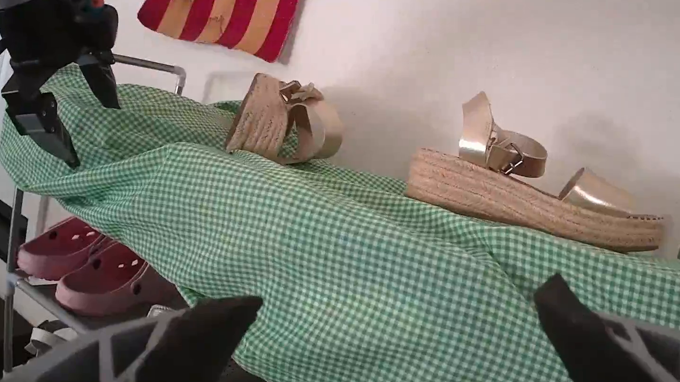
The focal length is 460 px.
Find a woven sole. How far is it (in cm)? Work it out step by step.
Pixel: (441, 179)
Edges: (409, 170), (660, 244)
Size in pixels = sqrt((660 - 409)^2 + (244 - 170)^2) = 262 px
Real size ≈ 24.2 cm
Distance from the camera = focal length * real size / size in pixels = 460 * 24.2 / 262 = 42.5 cm
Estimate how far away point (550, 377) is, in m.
0.306
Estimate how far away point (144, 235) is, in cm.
43.1
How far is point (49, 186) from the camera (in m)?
0.484
